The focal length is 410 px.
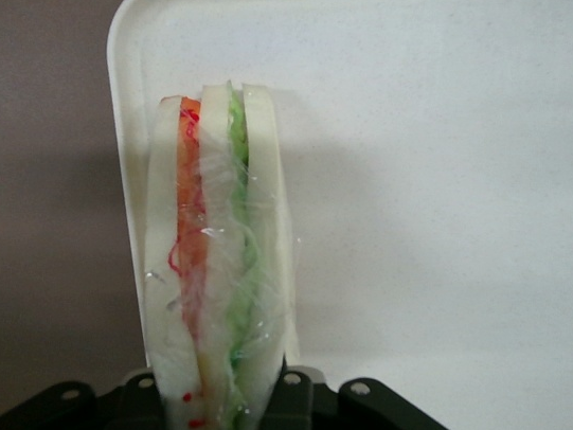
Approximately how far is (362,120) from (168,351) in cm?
13.1

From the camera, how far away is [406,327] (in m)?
0.21

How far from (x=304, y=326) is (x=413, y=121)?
0.377 ft

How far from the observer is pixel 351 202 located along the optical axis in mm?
197

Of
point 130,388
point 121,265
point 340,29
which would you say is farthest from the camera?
point 121,265

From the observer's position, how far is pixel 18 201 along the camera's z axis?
0.683 ft

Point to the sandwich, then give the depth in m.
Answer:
(215, 260), 0.114 m

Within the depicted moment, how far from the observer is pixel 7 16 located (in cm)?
18.8

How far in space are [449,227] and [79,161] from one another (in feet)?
0.60

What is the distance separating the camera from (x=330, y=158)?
19.3cm

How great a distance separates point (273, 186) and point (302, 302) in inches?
3.85

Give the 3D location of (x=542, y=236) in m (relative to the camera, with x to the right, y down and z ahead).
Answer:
(0.124, 0.010, 0.197)

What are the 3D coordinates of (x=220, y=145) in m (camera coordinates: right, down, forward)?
(-0.021, -0.022, 0.131)

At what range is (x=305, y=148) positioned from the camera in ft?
0.63

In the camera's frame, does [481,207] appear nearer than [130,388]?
No

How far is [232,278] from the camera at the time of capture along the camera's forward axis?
11.3 centimetres

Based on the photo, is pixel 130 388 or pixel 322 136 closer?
pixel 130 388

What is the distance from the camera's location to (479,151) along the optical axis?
0.19m
